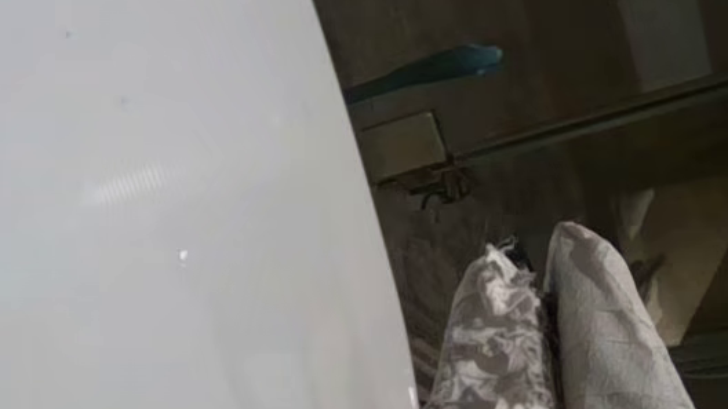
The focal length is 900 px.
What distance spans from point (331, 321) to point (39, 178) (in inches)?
7.34

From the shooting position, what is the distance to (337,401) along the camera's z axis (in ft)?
1.620

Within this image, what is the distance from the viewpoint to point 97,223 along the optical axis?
39.0 centimetres

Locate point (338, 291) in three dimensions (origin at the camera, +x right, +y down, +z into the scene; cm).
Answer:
(-1.3, 5.1, 51.3)

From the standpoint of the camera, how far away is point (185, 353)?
0.414 m

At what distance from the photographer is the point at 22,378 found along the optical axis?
13.72 inches

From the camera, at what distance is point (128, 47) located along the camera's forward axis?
0.424 meters

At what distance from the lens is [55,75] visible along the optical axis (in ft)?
1.280

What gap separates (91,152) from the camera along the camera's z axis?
39.7 cm

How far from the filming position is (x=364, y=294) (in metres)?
0.532

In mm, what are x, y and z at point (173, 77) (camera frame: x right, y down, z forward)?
(-88, -58, 442)

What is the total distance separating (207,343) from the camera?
426mm

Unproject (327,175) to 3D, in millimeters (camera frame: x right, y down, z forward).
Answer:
(-19, -15, 525)
